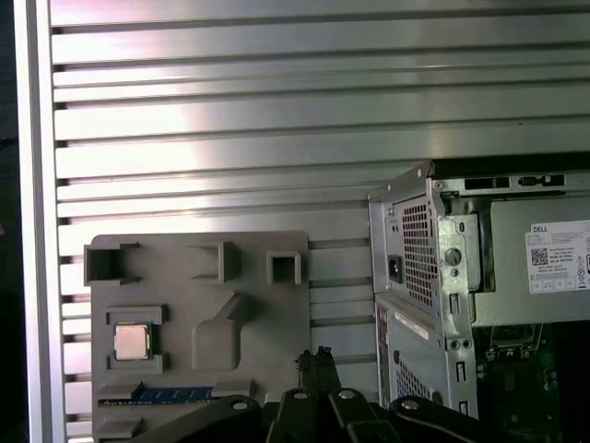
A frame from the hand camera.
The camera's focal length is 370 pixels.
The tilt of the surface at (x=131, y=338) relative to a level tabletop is 1 degree.
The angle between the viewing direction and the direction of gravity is 3 degrees.
